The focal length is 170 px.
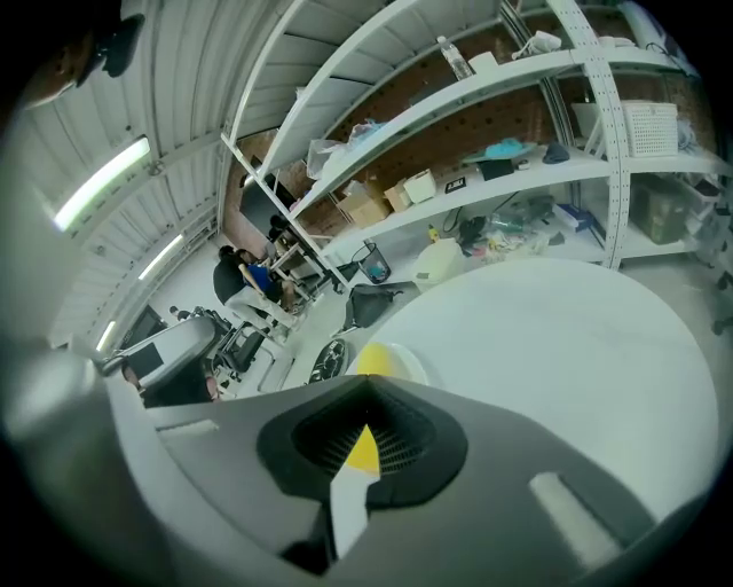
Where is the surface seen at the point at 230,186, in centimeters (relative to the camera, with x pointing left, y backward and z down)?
(244.8, -230.3, -186.3)

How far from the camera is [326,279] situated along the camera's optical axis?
240.2 cm

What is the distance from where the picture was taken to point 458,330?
215mm

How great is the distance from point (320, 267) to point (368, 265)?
1485mm

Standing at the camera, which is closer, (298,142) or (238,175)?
(298,142)

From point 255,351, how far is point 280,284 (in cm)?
108.4

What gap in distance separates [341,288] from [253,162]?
1564 millimetres

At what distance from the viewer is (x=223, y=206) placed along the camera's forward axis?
2.92 meters

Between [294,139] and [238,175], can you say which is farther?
[238,175]

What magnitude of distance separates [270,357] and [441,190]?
2.31 meters

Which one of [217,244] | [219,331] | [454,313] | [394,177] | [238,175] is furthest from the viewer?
[217,244]

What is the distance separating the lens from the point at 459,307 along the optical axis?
9.28 inches

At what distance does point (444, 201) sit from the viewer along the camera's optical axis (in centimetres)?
72.5

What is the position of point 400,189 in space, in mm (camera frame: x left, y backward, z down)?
(-174, -861, -557)

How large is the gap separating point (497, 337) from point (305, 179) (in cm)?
216.6

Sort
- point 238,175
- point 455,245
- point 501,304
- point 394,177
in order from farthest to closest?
point 238,175
point 394,177
point 455,245
point 501,304

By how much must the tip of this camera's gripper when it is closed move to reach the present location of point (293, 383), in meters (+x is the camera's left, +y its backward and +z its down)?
(0.651, -1.240, 0.760)

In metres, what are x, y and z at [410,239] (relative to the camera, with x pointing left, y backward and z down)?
(-0.390, -1.541, -0.484)

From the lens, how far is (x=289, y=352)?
1770 millimetres

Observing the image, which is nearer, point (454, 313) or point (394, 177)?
point (454, 313)

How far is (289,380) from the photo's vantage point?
1.42m

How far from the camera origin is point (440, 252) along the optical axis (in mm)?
801

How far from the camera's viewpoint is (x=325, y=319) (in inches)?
69.97

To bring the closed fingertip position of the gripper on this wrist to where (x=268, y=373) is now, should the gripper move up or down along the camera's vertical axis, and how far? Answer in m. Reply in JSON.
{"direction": "down", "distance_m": 0.886}

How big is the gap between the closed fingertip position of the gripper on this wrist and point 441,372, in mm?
139

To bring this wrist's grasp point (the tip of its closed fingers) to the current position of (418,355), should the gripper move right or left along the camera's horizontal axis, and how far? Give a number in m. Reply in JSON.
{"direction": "right", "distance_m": 0.076}

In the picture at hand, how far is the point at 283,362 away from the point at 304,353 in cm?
34.1
